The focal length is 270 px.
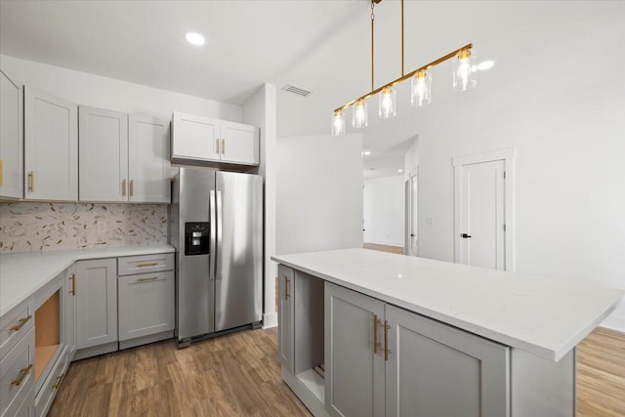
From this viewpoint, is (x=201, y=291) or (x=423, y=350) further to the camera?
(x=201, y=291)

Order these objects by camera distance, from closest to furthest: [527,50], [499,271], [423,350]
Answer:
[423,350], [499,271], [527,50]

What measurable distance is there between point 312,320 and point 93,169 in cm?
246

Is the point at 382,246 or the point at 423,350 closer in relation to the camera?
the point at 423,350

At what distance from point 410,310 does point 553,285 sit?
2.59ft

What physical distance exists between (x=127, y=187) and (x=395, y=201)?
8.57 m

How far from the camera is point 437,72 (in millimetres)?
2896

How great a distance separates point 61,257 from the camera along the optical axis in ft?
7.47

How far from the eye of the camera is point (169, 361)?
2.32 meters

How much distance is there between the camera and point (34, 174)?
2227 mm

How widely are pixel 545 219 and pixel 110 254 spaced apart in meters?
4.85

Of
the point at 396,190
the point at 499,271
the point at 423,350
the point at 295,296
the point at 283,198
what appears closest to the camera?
the point at 423,350

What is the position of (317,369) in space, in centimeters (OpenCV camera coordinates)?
(4, 115, 193)

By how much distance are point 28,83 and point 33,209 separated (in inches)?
46.6

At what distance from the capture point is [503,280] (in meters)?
1.37

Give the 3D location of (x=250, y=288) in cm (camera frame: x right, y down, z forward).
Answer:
(-66, 86, 291)

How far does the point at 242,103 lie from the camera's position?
3547 mm

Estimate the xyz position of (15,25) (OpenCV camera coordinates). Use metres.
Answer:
(-2.26, -1.39, 2.06)

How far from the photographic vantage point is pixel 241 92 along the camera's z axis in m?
3.24

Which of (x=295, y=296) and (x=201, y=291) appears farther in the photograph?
(x=201, y=291)

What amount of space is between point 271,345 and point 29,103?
2874 millimetres

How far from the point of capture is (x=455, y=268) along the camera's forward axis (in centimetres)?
169

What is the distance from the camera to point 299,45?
2.35 metres
